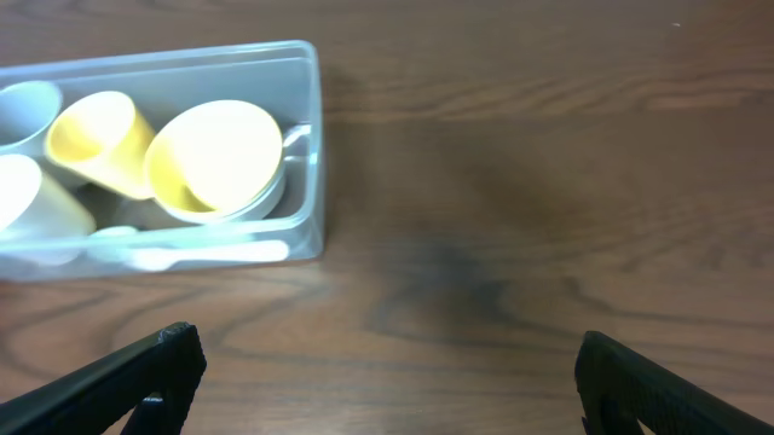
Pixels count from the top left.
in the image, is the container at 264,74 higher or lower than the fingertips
Higher.

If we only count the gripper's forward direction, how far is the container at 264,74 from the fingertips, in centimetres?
Approximately 31.3 centimetres.

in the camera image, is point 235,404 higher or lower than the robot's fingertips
Lower.

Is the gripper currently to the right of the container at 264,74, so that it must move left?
Yes.

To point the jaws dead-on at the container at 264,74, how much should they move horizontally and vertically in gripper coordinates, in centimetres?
11.3 centimetres left / 4.0 centimetres up.

